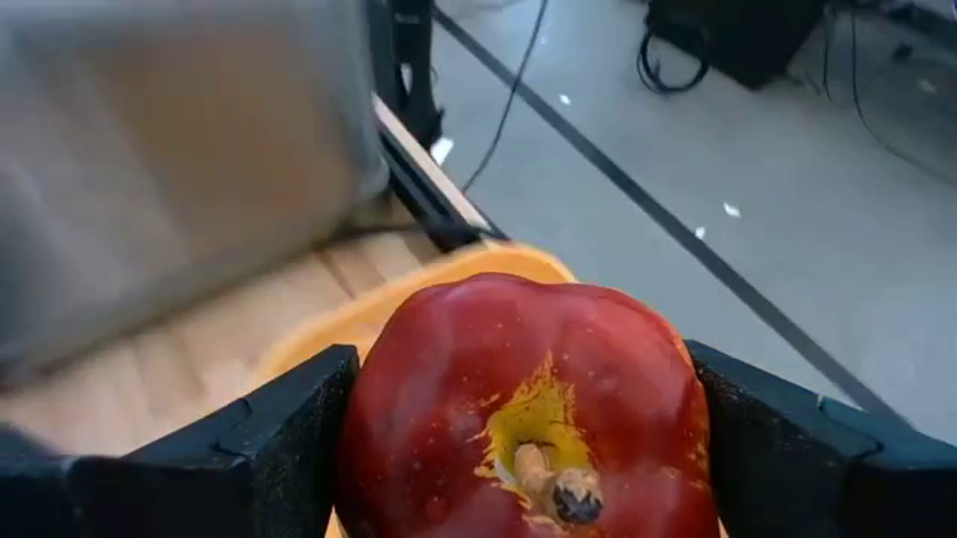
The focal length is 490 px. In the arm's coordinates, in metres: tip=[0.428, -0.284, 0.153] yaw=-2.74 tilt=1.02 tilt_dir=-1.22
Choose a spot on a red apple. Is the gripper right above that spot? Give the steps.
Red apple: at (522, 404)
Where the gripper would land: (521, 355)
Offset right in the image ≈ -0.005 m
Offset up in the image ≈ -0.022 m
Image right, in the arm's axes = (cos(yaw), sin(yaw)) = (cos(-2.74), sin(-2.74)) = (-0.920, -0.391)
Image up, in the arm's axes = (-sin(yaw), cos(yaw)) = (0.391, -0.920)
Move = offset right × image right + offset up × image up = -0.005 × (-0.920, -0.391) + (-0.022) × (0.391, -0.920) = (-0.004, 0.022) m
Goal = tip + move = (0.428, -0.284) + (-0.004, 0.022) = (0.424, -0.262) m
Length of the move = √((-0.004)² + 0.022²) = 0.022 m
Lined up (within 0.02 m)? 0.022 ≥ 0.02, so no
